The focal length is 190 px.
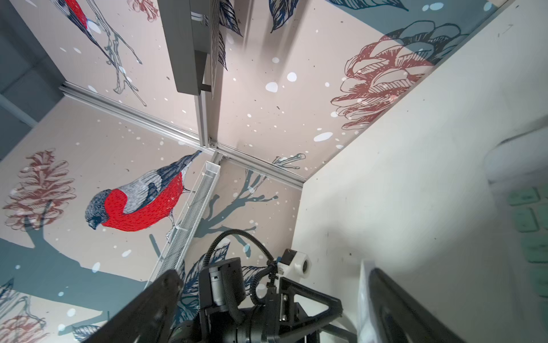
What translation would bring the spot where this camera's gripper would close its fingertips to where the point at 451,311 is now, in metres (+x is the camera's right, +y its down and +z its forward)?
(0.167, 0.073, 0.084)

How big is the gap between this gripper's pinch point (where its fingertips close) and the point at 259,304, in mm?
237

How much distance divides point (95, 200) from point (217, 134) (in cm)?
43.7

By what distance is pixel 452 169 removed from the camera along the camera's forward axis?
0.223m

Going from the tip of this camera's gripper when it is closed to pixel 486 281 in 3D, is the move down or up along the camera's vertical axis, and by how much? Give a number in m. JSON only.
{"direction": "down", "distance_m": 0.039}

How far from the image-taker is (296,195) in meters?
0.810

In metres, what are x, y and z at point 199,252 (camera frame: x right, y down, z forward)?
(-0.246, 0.259, 0.645)

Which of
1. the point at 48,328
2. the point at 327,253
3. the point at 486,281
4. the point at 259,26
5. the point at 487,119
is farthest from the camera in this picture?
the point at 48,328

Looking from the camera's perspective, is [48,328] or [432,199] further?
[48,328]

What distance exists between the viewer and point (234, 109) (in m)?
0.597

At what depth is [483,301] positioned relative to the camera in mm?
162

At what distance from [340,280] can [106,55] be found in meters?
0.804

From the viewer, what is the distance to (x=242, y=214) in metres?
0.725

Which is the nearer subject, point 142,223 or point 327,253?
point 327,253

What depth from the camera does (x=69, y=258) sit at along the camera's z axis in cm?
55.6

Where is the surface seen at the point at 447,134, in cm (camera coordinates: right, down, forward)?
(22.0, -4.1, 24.2)

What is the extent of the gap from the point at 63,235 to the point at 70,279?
121 mm

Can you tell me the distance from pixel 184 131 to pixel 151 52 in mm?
286

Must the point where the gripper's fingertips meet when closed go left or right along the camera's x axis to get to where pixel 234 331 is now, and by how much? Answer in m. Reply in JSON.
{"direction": "left", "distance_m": 0.055}

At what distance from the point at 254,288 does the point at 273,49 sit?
1.416ft

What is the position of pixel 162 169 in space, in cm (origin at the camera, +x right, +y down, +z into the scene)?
(-40.4, 0.1, 70.8)

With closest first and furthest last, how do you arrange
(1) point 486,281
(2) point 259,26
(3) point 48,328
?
(1) point 486,281
(2) point 259,26
(3) point 48,328

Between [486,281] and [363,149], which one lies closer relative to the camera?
[486,281]

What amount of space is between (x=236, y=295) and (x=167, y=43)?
13.93 inches

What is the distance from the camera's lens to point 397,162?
0.309 m

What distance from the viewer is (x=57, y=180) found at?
2.007ft

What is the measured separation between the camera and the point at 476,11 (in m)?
0.271
